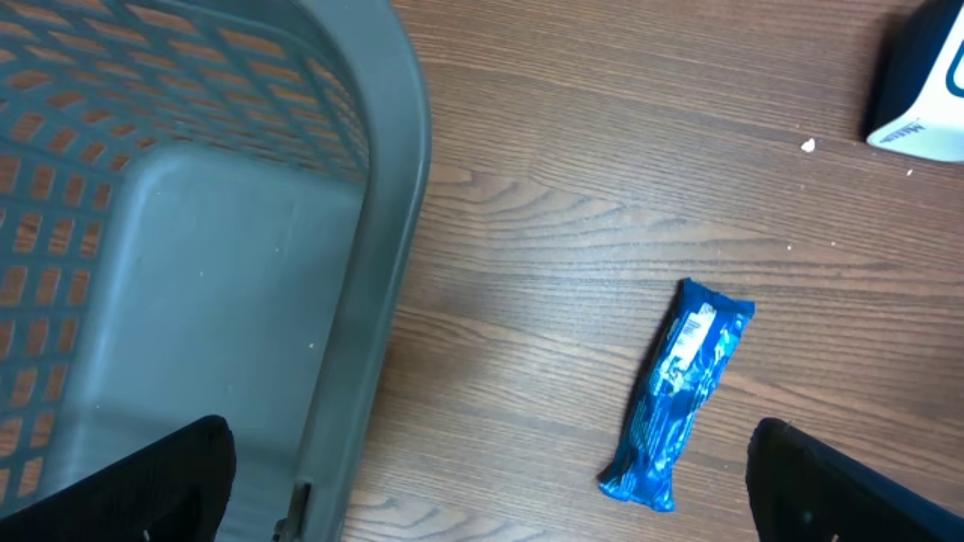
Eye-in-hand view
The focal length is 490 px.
Counting only the direction the gripper points, the blue packet near <711, 316> is ahead of the jaw tips by 0.260 m.
To grasp the basket near <216, 136>, the jaws have to slide left.
Depth-wise, along the approach, the basket near <216, 136> lies in front of the fingers by 0.303 m.
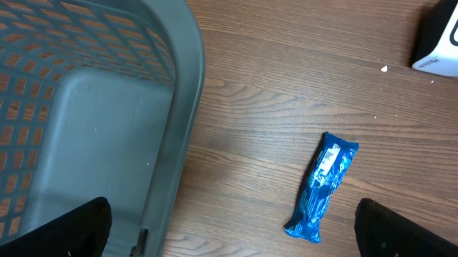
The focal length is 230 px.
Counting only the direction the gripper points, the basket near <102, 61> is ahead of the jaw tips by 0.287 m.
To grasp the basket near <102, 61>, the jaws have to slide left.
Depth-wise, along the approach, the blue packet near <338, 150> lies in front of the fingers by 0.260 m.
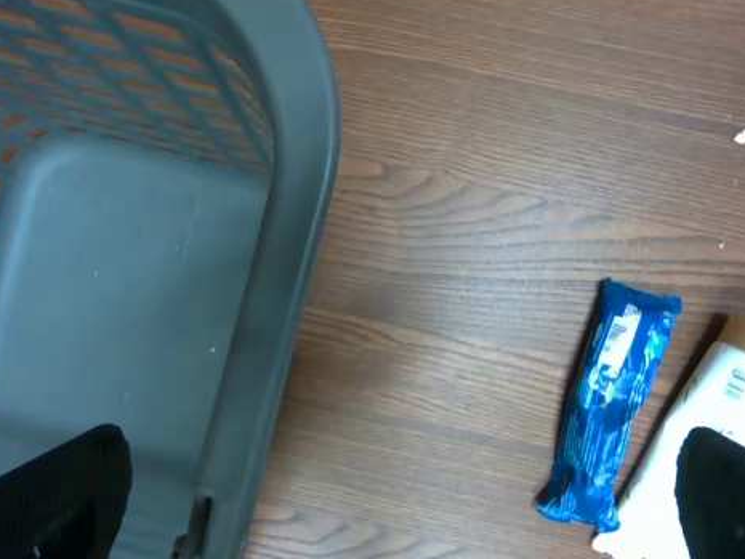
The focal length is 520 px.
Counting only the direction the gripper points, the basket near <111, 117> is ahead of the jaw tips by 0.285 m.
To grasp the white tube near <731, 391>, the jaws have to slide right.
Depth-wise, along the approach, the blue packet near <638, 316> lies in front of the fingers by 0.262 m.
